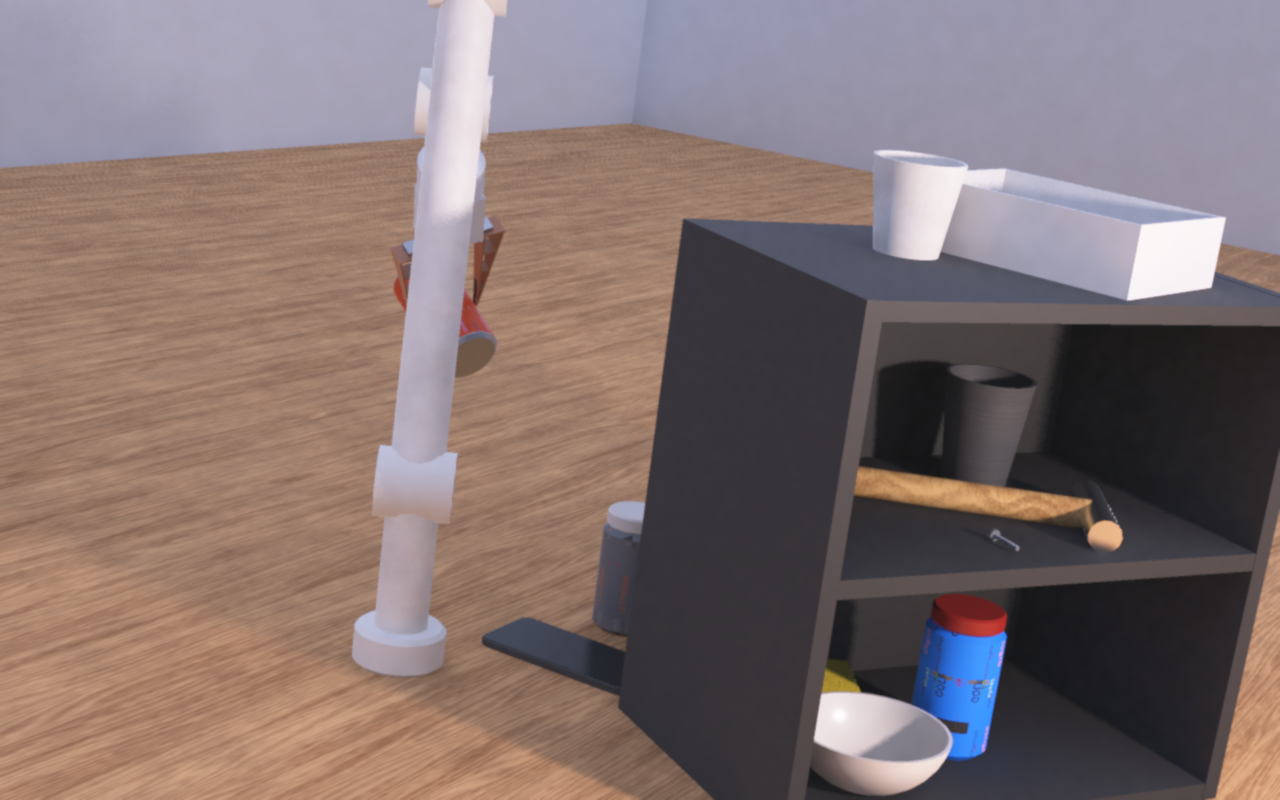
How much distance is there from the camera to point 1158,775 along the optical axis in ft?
5.400

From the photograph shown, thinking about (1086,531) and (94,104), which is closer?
(1086,531)

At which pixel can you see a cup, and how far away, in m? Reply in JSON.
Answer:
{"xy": [913, 202], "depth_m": 1.502}

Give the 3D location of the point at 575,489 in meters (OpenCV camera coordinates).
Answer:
(-0.075, 0.104, 2.252)

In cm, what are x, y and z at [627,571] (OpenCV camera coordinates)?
(-1.2, 16.0, 181.1)

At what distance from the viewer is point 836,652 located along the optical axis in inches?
69.67

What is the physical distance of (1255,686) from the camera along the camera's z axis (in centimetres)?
191.7

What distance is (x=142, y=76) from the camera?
13.090 ft

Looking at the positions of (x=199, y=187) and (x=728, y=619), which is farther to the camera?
(x=199, y=187)

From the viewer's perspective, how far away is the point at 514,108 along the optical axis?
5136 millimetres

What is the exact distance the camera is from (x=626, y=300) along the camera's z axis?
3.287 meters

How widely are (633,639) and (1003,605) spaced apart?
40.3 centimetres

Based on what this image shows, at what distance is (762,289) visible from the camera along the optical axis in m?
1.459

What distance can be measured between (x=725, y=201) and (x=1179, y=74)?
4.058 ft

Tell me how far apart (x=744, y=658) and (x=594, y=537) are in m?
0.626

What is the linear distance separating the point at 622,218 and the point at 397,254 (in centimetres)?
217.1

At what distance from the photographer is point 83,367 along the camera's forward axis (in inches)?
97.76

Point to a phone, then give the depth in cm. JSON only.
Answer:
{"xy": [560, 652], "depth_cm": 175.8}

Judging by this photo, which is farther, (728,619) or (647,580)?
(647,580)
